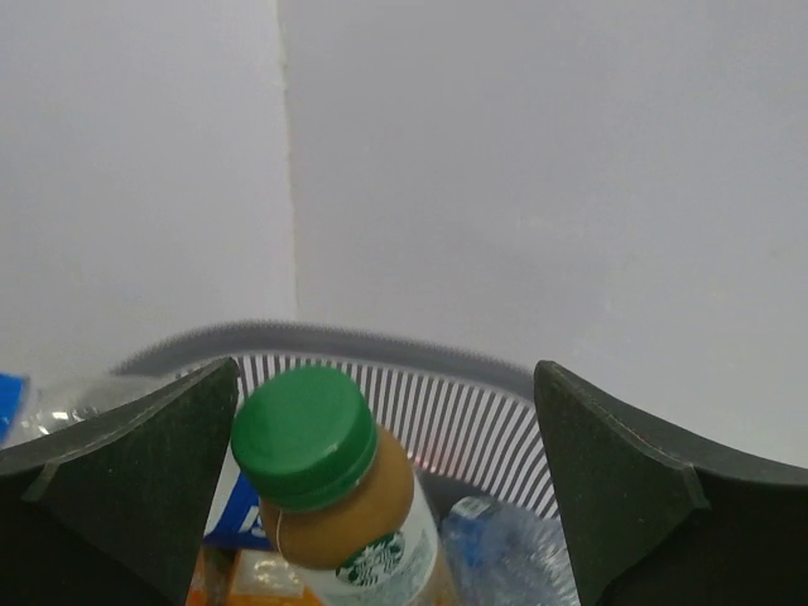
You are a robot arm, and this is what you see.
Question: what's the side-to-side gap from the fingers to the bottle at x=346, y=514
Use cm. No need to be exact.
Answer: 1 left

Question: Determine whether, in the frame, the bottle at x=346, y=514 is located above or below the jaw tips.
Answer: below

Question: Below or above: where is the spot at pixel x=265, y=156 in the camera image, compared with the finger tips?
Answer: above

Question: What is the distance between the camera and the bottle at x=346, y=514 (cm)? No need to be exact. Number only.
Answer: 13

